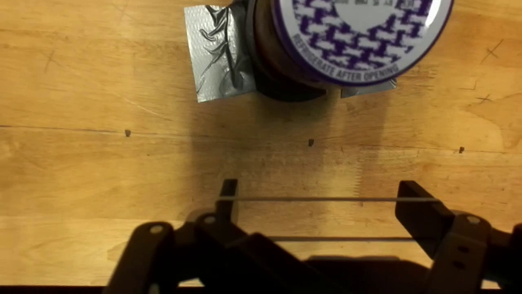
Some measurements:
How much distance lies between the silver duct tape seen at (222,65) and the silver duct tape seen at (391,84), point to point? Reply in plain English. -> Going straight from the silver duct tape seen at (222,65) to the silver duct tape seen at (391,84) covers 13.8 centimetres.
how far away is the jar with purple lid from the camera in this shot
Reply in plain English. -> The jar with purple lid lies at roughly 10.8 centimetres from the camera.
